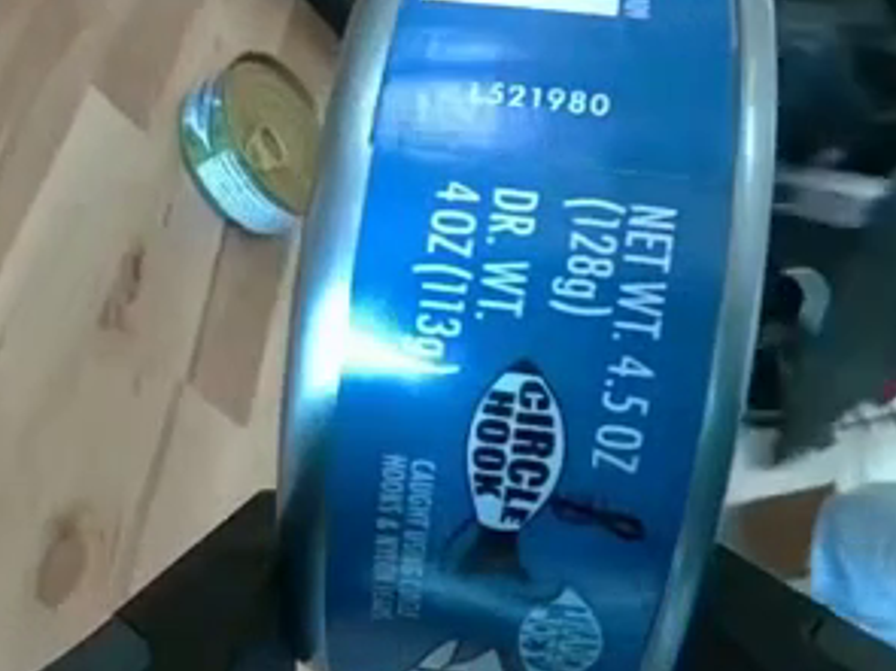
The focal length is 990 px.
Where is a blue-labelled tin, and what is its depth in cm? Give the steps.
Location: (536, 244)
Endpoints: (298, 288), (753, 349)
Apparent size = √((753 − 298)² + (349 − 288)²) = 459 px
Physical size ≈ 3.5 cm
Distance = focal length × physical size ÷ apparent size = 990 × 3.5 ÷ 459 = 7.5 cm
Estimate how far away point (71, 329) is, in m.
0.381
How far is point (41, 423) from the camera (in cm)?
35.8
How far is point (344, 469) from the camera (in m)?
0.080
